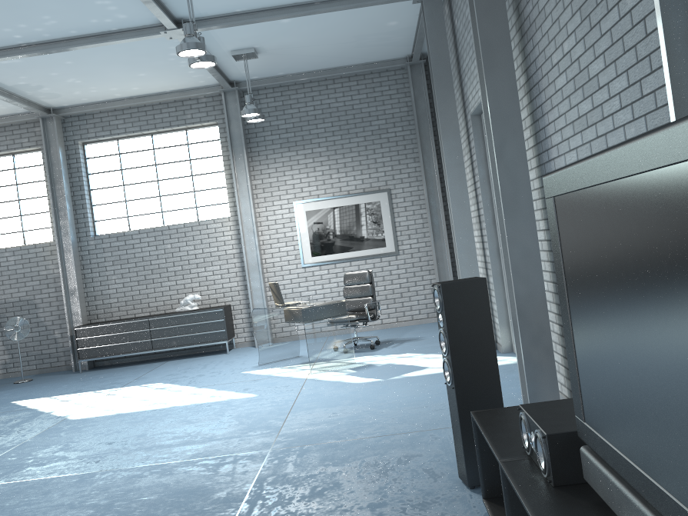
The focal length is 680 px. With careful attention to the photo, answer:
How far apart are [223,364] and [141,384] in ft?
3.74

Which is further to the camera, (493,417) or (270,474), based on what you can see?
(270,474)

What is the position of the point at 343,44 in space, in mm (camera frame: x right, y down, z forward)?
(-10, -2854, 9078)

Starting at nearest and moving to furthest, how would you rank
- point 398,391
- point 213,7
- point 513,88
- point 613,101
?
point 613,101 < point 513,88 < point 398,391 < point 213,7

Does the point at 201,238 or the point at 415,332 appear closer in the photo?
the point at 415,332

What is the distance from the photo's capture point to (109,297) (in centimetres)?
1060

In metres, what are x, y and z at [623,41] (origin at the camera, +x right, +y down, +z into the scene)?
(1.19, -0.92, 2.87)

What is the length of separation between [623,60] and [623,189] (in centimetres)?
183

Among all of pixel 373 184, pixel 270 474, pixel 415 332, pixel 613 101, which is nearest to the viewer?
pixel 613 101

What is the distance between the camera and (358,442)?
455 cm

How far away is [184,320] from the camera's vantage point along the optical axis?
1002cm

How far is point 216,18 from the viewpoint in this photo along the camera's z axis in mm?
7421

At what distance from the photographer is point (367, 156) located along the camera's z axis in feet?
34.1

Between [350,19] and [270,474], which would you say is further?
[350,19]

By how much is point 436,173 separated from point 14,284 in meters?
6.74

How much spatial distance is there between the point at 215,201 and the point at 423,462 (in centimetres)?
746

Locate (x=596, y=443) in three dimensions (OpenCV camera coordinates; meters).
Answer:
(0.65, 0.47, 1.75)

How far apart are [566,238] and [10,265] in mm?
10597

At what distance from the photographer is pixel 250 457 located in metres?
4.55

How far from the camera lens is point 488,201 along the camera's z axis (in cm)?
702

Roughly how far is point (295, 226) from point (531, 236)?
20.8ft

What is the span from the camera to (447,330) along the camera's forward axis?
11.2ft

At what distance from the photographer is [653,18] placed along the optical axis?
101 inches
